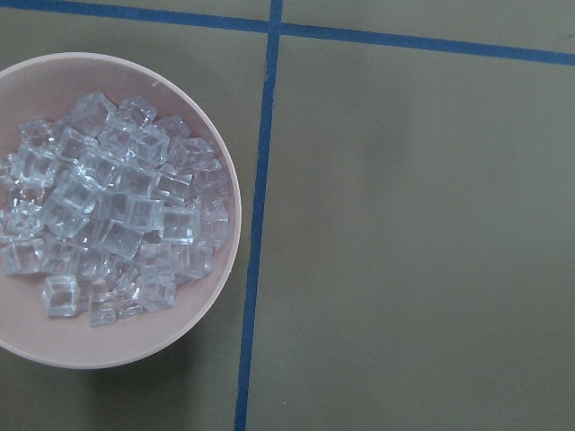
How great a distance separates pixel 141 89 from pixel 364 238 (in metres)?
0.219

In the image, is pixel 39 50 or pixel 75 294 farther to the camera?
pixel 39 50

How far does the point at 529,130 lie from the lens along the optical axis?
0.373 metres

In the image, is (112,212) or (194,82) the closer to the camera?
(112,212)

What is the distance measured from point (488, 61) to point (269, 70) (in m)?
0.193

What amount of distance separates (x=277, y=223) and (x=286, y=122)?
0.089m

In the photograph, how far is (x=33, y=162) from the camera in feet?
0.987

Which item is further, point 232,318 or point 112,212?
point 232,318

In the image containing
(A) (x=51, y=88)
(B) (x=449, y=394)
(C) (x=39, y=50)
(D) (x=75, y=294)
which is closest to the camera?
(A) (x=51, y=88)

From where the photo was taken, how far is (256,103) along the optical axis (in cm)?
36.1

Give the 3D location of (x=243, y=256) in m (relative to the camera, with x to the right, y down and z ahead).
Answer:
(-0.040, 0.037, 0.368)

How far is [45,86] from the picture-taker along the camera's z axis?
0.927ft

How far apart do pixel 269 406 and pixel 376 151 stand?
0.819 feet

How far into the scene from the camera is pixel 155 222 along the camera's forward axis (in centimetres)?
30.4

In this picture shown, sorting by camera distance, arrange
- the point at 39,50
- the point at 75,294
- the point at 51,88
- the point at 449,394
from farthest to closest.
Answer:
the point at 449,394 > the point at 39,50 > the point at 75,294 > the point at 51,88

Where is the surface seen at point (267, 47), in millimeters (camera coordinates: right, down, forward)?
(-18, -144, 358)

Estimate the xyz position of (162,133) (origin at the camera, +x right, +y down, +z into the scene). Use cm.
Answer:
(-9.4, -6.0, 30.8)

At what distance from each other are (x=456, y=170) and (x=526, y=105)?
3.36 inches

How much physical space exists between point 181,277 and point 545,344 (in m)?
0.337

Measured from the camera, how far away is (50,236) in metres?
0.311

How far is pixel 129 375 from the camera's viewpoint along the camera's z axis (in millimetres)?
369

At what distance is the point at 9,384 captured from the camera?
14.34 inches

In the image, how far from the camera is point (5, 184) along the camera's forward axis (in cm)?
30.8
